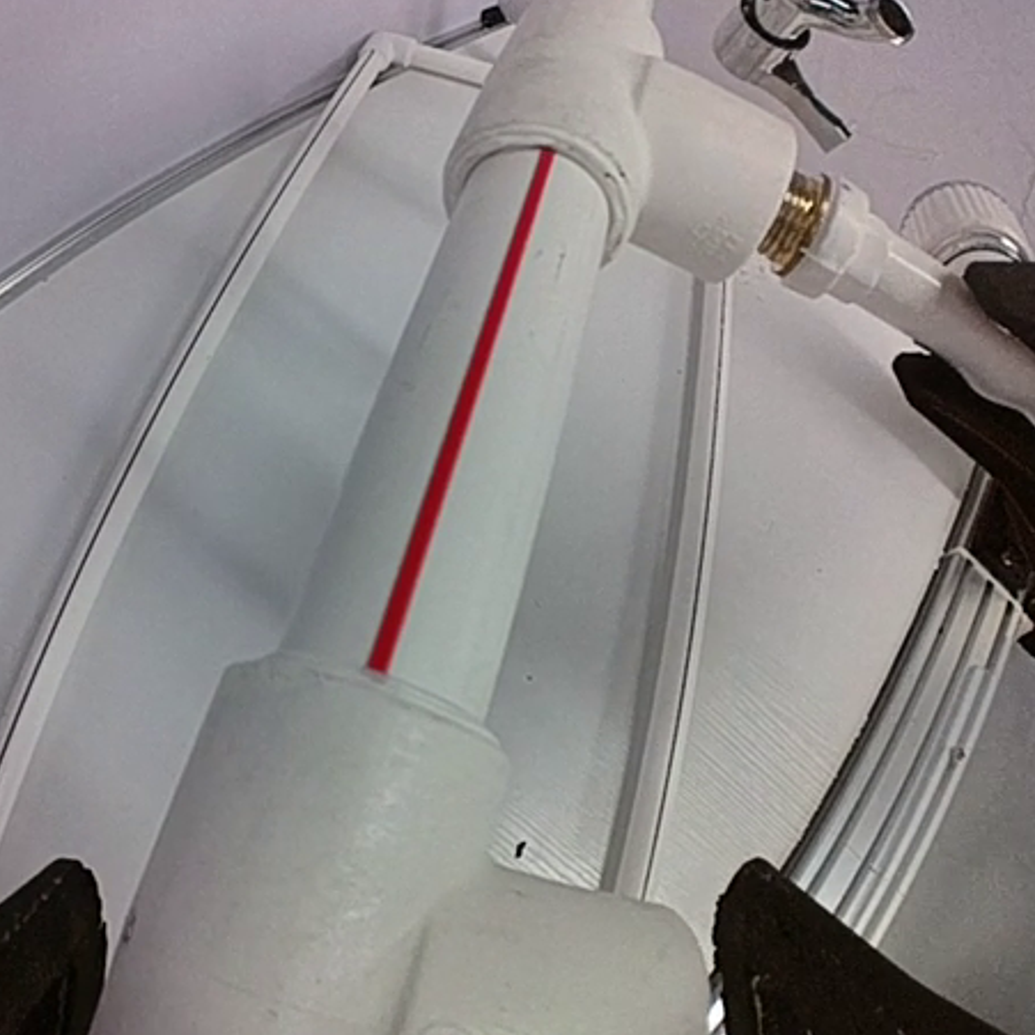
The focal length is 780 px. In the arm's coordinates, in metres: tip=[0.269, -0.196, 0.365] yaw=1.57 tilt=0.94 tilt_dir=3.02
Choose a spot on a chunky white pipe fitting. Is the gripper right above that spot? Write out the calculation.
Chunky white pipe fitting: at (372, 891)
Going straight down, the gripper lands at: (420, 905)
Gap right in the picture: about -0.009 m
Gap up in the picture: about 0.002 m
Picture right, in the arm's axes = (cos(yaw), sin(yaw)) = (cos(1.57), sin(1.57)) = (0.001, 1.000)
Picture up, in the arm's axes = (-sin(yaw), cos(yaw)) = (-1.000, 0.001)
Move = gap right * picture right + gap up * picture up = -0.009 * (0.001, 1.000) + 0.002 * (-1.000, 0.001) = (-0.002, -0.009) m
Target = tip + move = (0.269, -0.196) + (-0.002, -0.009) = (0.267, -0.205) m
Distance to move = sqrt((-0.002)^2 + (-0.009)^2) = 0.009 m
Lined up (within 0.02 m)? 0.009 < 0.02, so yes
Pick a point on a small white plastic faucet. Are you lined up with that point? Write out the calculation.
Small white plastic faucet: at (955, 308)
Going straight down, the gripper lands at: (420, 905)
Gap right in the picture: about 0.113 m
Gap up in the picture: about 0.104 m
Picture right, in the arm's axes = (cos(yaw), sin(yaw)) = (cos(1.57), sin(1.57)) = (0.001, 1.000)
Picture up, in the arm's axes = (-sin(yaw), cos(yaw)) = (-1.000, 0.001)
Move = gap right * picture right + gap up * picture up = 0.113 * (0.001, 1.000) + 0.104 * (-1.000, 0.001) = (-0.104, 0.113) m
Target = tip + move = (0.269, -0.196) + (-0.104, 0.113) = (0.165, -0.083) m
Distance to move = sqrt((-0.104)^2 + 0.113^2) = 0.154 m
Lined up (within 0.02 m)? 0.154 >= 0.02, so no
